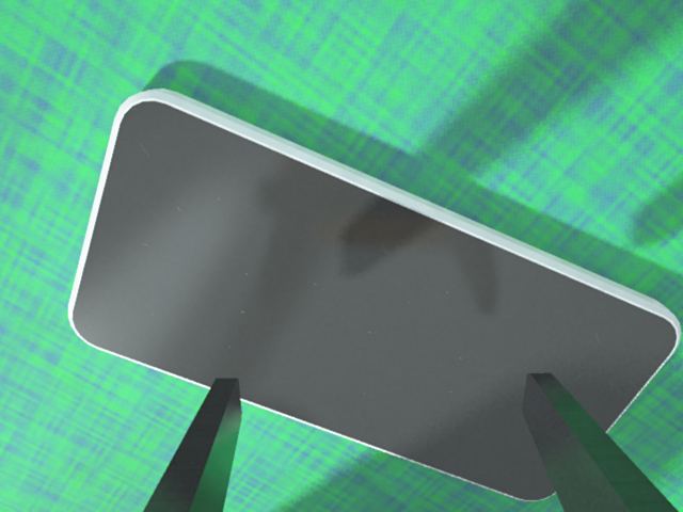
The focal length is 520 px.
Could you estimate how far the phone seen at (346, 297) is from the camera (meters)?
The camera is 0.14m from the phone seen at (346, 297).
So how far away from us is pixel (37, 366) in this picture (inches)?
About 6in from the camera.
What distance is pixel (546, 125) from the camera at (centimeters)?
That's 12cm.
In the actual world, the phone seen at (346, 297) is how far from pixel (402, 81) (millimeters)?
Somewhere around 55mm.
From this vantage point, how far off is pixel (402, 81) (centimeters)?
I'd estimate 12cm.
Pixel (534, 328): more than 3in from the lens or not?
yes
